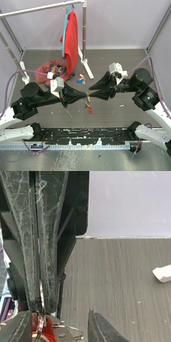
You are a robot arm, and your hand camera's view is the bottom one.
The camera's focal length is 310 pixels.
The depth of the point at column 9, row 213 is 0.198 metres.
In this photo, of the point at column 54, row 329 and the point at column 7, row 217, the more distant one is the point at column 7, row 217.
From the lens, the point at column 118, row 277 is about 0.731 metres away.
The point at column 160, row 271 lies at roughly 0.709 metres from the camera.
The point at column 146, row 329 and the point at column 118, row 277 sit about 0.154 metres from each other.
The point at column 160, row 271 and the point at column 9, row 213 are 0.558 metres apart.
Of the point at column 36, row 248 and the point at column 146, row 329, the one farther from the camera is the point at column 146, row 329.
